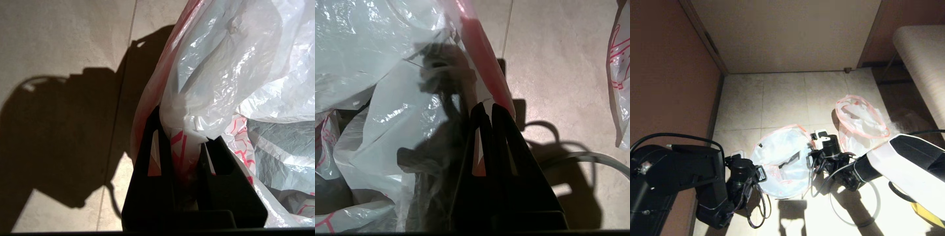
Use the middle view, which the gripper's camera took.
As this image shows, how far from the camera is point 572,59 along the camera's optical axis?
356 mm

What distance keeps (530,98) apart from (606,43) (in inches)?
6.09

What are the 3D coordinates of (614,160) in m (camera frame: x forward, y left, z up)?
(0.359, -0.245, -0.074)

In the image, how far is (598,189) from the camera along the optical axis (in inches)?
14.40

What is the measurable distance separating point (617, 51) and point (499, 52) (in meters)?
0.188

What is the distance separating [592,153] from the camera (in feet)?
1.189

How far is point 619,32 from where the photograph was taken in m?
0.329

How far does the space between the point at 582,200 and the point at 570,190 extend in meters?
0.028

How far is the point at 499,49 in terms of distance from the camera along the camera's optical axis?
1.208 feet

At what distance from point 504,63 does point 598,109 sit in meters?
0.180

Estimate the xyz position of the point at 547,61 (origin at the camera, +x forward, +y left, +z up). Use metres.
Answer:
(0.361, -0.128, 0.098)

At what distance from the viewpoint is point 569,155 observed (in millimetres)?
364

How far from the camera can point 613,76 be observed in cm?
33.5

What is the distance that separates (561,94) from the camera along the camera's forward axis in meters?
0.362

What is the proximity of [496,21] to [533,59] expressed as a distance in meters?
0.092

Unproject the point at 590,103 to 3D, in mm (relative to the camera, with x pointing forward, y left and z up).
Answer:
(357, -202, 25)

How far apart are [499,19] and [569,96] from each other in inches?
7.11

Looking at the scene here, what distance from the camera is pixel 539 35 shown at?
1.180 feet
